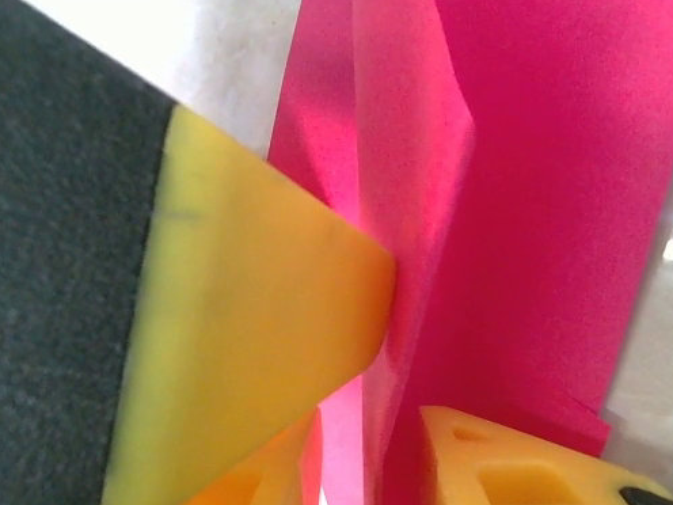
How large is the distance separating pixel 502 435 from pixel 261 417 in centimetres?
3.7

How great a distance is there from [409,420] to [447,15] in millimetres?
75

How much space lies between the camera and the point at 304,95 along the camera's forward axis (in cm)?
12.6

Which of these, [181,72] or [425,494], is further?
[181,72]

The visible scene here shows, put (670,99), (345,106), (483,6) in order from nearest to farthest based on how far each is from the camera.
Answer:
(670,99), (483,6), (345,106)

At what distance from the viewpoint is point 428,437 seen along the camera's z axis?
0.078 m

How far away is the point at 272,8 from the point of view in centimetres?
13.6

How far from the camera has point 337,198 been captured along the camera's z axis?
11.7 cm

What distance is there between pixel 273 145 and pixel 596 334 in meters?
0.087

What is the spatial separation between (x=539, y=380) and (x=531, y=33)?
0.057 m

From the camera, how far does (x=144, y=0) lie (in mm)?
189

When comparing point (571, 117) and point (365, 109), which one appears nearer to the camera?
point (571, 117)

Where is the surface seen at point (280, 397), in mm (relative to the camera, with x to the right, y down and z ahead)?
(-7, 17, 64)

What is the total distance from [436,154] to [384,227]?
20 millimetres

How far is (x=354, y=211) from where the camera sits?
11.3 cm

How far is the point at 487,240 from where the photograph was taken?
0.296 ft

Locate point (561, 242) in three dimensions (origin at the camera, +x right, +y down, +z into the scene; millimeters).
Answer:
(35, -2, 82)

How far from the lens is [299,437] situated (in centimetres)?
7.8

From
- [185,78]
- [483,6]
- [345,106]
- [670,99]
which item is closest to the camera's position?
[670,99]

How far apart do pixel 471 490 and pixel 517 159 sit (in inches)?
2.03

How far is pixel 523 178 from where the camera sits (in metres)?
0.086

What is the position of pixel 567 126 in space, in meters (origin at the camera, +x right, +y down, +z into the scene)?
(0.036, -0.020, 0.081)

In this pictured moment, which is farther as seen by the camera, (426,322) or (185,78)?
(185,78)
